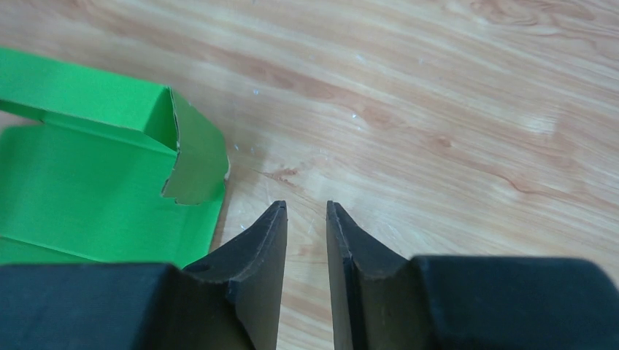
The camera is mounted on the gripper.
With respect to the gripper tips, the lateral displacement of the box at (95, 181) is 13.9 cm to the left.
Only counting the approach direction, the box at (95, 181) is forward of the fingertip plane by 4.9 cm.
